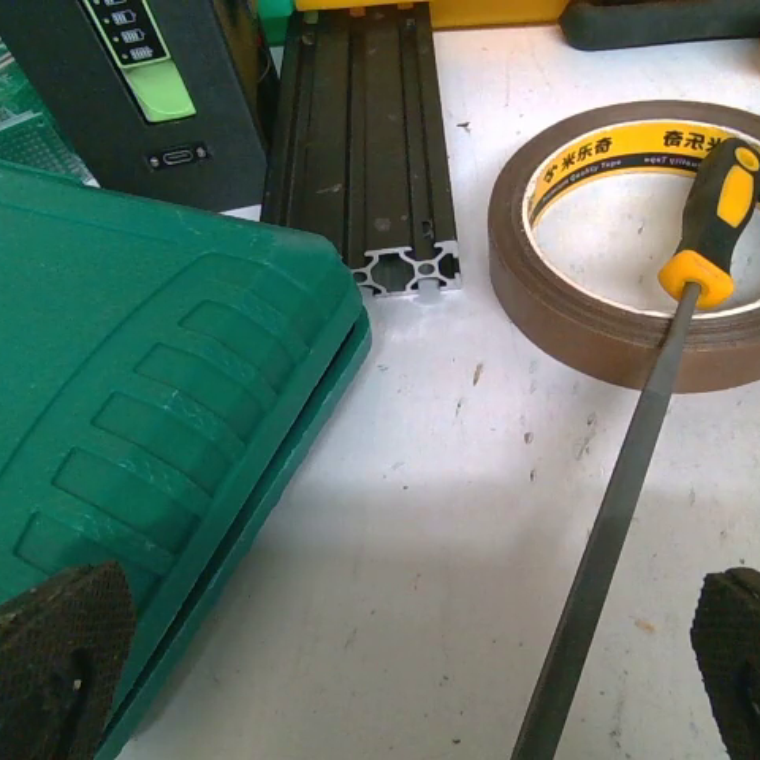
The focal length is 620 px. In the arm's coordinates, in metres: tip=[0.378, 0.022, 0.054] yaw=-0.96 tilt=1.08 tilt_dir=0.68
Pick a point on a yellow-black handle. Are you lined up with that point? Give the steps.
Yellow-black handle: at (713, 214)
Going straight down, the gripper lands at: (445, 665)
Error right in the picture ≈ 0.075 m
Error up in the picture ≈ 0.101 m
Picture right, in the arm's axes = (cos(yaw), sin(yaw)) = (cos(-0.96), sin(-0.96)) = (0.574, -0.819)
Picture up, in the arm's axes = (-sin(yaw), cos(yaw)) = (0.819, 0.574)
Move = error right · picture right + error up · picture up = 0.075 · (0.574, -0.819) + 0.101 · (0.819, 0.574) = (0.126, -0.003) m
Target = tip + move = (0.378, 0.022) + (0.126, -0.003) = (0.504, 0.019) m
Distance to move = √(0.126² + (-0.003)²) = 0.126 m
Lined up (within 0.02 m)? 0.126 ≥ 0.02, so no
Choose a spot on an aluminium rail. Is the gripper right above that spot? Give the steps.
Aluminium rail: at (364, 143)
Going straight down, the gripper lands at: (445, 665)
Error right in the picture ≈ -0.021 m
Error up in the picture ≈ 0.160 m
Picture right, in the arm's axes = (cos(yaw), sin(yaw)) = (cos(-0.96), sin(-0.96)) = (0.574, -0.819)
Picture up, in the arm's axes = (-sin(yaw), cos(yaw)) = (0.819, 0.574)
Move = error right · picture right + error up · picture up = -0.021 · (0.574, -0.819) + 0.160 · (0.819, 0.574) = (0.119, 0.109) m
Target = tip + move = (0.378, 0.022) + (0.119, 0.109) = (0.497, 0.131) m
Distance to move = √(0.119² + 0.109²) = 0.161 m
Lined up (within 0.02 m)? 0.161 ≥ 0.02, so no
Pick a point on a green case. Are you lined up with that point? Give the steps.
Green case: at (73, 412)
Going straight down, the gripper lands at: (445, 665)
Error right in the picture ≈ -0.070 m
Error up in the picture ≈ 0.040 m
Picture right, in the arm's axes = (cos(yaw), sin(yaw)) = (cos(-0.96), sin(-0.96)) = (0.574, -0.819)
Picture up, in the arm's axes = (-sin(yaw), cos(yaw)) = (0.819, 0.574)
Move = error right · picture right + error up · picture up = -0.070 · (0.574, -0.819) + 0.040 · (0.819, 0.574) = (-0.007, 0.080) m
Target = tip + move = (0.378, 0.022) + (-0.007, 0.080) = (0.371, 0.102) m
Distance to move = √((-0.007)² + 0.080²) = 0.080 m
Lined up (within 0.02 m)? 0.080 ≥ 0.02, so no
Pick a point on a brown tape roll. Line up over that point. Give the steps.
Brown tape roll: at (645, 349)
Going straight down, the gripper lands at: (445, 665)
Error right in the picture ≈ 0.052 m
Error up in the picture ≈ 0.065 m
Picture right, in the arm's axes = (cos(yaw), sin(yaw)) = (cos(-0.96), sin(-0.96)) = (0.574, -0.819)
Picture up, in the arm's axes = (-sin(yaw), cos(yaw)) = (0.819, 0.574)
Move = error right · picture right + error up · picture up = 0.052 · (0.574, -0.819) + 0.065 · (0.819, 0.574) = (0.083, -0.005) m
Target = tip + move = (0.378, 0.022) + (0.083, -0.005) = (0.461, 0.017) m
Distance to move = √(0.083² + (-0.005)²) = 0.083 m
Lined up before the move (within 0.02 m)? 0.083 ≥ 0.02, so no
